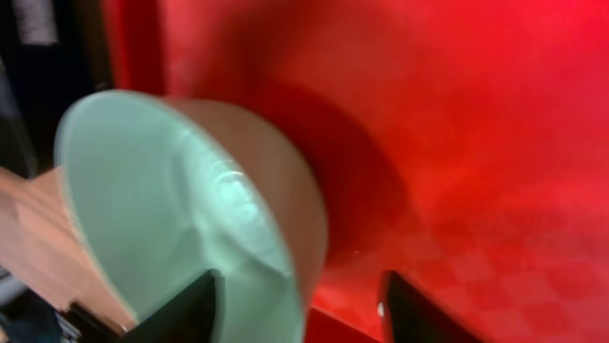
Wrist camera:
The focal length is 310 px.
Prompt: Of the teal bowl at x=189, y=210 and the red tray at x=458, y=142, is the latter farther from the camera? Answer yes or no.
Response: No

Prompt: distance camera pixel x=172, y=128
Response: It's 5.4in away.

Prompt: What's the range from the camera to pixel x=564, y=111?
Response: The camera is 3.2in from pixel x=564, y=111.

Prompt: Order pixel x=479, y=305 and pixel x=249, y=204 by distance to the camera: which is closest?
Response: Looks like pixel x=479, y=305.

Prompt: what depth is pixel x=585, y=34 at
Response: That's 2.9in.

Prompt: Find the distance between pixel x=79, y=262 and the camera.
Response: Somewhere near 11.5in.

